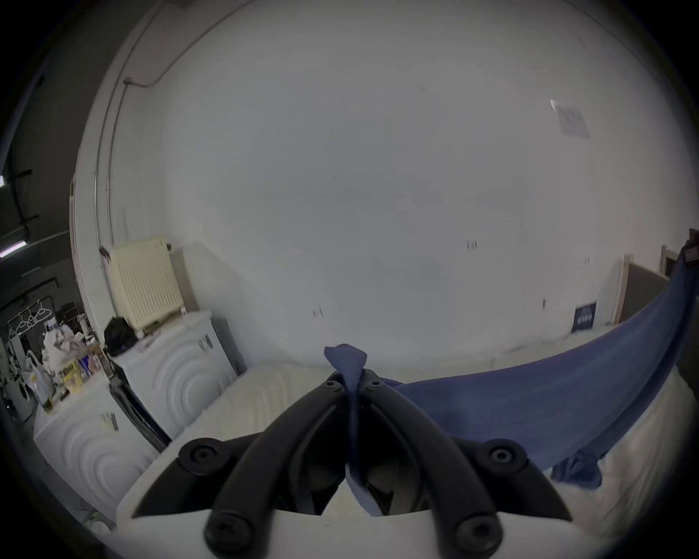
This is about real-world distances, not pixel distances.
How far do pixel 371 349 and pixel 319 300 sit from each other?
30.7 centimetres

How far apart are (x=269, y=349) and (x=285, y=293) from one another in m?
0.379

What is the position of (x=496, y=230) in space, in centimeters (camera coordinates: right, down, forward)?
(51.4, -17.6, 60.1)

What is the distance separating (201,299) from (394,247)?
3.963 feet

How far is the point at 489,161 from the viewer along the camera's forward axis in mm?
538

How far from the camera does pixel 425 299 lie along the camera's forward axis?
29.02 inches

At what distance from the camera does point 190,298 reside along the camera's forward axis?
1.150 meters

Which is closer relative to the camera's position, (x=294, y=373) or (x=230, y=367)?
(x=294, y=373)

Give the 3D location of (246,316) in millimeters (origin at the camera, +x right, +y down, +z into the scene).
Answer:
(-559, 199, 1021)

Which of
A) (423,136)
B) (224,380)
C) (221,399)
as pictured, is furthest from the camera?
(224,380)

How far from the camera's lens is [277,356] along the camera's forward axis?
3.409 ft

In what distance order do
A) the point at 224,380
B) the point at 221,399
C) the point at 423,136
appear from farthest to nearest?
the point at 224,380, the point at 221,399, the point at 423,136

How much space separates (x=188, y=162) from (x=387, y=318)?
4.626 feet

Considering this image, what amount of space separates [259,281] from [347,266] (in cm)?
45.1

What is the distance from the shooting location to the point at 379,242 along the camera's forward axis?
729 millimetres

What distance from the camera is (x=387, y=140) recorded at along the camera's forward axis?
61.6cm

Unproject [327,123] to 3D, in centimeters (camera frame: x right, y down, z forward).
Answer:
(-8.7, -60.0, 64.6)

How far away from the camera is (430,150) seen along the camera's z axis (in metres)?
0.588

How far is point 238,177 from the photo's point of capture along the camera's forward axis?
0.805m

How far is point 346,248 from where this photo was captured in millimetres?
768

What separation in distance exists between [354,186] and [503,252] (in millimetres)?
592

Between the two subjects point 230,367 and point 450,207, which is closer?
point 450,207

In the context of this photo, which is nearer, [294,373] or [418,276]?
[418,276]
